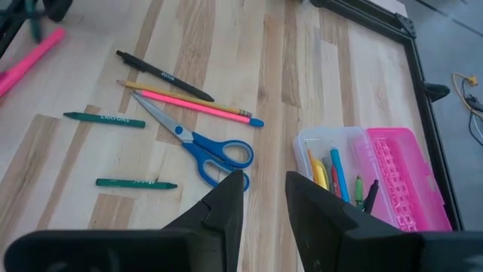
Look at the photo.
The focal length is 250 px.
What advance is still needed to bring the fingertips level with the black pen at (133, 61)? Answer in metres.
approximately 0.249 m
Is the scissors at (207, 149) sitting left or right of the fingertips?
left
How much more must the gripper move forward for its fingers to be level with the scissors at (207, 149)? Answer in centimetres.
approximately 20.3 cm
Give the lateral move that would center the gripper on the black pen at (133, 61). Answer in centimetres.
left: 15.8 cm
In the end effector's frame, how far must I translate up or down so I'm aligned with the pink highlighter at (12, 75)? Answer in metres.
up: 0.024 m
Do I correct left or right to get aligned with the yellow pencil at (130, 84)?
left
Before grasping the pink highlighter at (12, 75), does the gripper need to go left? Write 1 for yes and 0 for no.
1
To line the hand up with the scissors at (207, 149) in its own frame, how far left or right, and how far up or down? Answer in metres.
left: 0.057 m, down: 0.074 m
